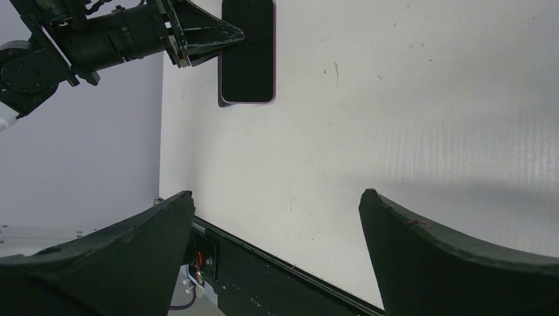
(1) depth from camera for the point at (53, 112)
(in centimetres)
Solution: 65.7 centimetres
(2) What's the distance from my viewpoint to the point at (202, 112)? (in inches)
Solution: 22.5 inches
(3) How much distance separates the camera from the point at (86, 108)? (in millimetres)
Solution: 694 millimetres
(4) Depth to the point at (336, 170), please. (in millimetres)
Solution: 305 millimetres
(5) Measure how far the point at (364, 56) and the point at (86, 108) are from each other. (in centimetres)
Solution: 69.8 centimetres
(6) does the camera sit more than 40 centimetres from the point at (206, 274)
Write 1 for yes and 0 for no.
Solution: 1
